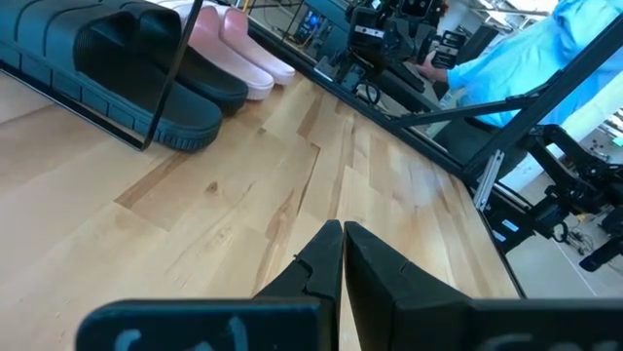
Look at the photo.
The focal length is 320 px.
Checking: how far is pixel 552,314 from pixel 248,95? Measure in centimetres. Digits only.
44.1
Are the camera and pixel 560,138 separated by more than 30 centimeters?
yes
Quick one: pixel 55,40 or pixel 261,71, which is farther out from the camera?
pixel 261,71
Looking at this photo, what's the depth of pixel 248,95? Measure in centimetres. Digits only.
43.8
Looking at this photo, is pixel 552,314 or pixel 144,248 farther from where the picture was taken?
pixel 144,248
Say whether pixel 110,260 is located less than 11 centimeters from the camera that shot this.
no
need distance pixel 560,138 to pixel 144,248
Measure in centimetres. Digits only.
85.5
